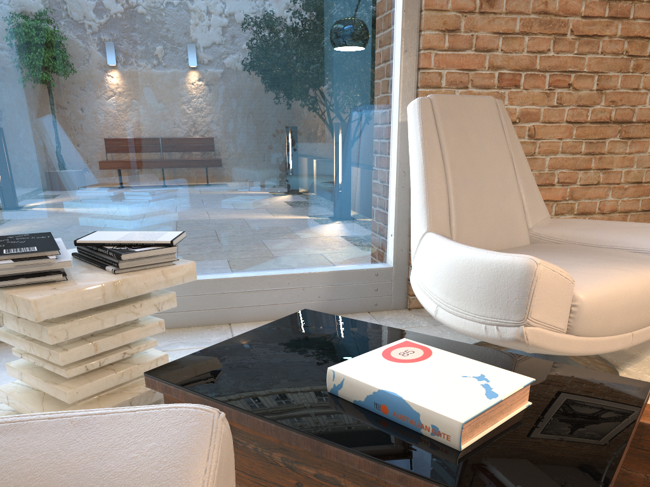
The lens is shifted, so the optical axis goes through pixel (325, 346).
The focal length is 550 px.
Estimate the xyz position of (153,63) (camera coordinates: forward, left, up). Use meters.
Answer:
(2.26, 0.70, 1.16)

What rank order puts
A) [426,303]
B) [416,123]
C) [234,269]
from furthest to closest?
[234,269]
[416,123]
[426,303]

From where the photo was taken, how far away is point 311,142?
2517 mm

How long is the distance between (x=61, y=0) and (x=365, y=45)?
1.23 metres

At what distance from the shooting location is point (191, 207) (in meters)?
2.49

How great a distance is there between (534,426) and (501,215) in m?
1.45

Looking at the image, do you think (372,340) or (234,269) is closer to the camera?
(372,340)

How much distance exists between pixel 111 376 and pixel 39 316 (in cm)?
33

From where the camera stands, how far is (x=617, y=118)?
2728 millimetres

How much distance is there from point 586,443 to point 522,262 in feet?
2.19

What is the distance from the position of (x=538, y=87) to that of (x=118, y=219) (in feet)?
6.62

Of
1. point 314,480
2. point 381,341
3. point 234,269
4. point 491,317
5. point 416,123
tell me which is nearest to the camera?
point 314,480

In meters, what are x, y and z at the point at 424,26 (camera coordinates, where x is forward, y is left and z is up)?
(2.37, -0.43, 1.37)

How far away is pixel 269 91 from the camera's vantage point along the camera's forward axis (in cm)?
240

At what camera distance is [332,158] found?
2.56m

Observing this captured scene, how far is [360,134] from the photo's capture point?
256cm

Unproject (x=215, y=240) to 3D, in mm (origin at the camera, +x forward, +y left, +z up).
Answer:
(2566, 508, 495)

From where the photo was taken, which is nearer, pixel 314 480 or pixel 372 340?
pixel 314 480

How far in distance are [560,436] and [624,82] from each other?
2444mm

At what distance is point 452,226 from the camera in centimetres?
212

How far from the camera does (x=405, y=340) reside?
1.29m

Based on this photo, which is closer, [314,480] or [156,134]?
[314,480]

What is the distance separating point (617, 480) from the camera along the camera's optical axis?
46.2 inches
